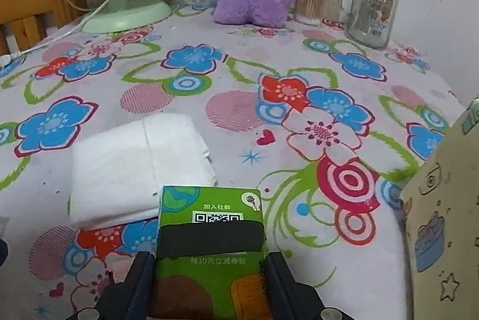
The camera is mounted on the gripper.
If this photo were printed and then turned round through a full circle, which side would the white cloth at (120, 167) be on, left or right?
left

Swinging the camera left or right: which one points it more at the white cloth at (120, 167)?
left

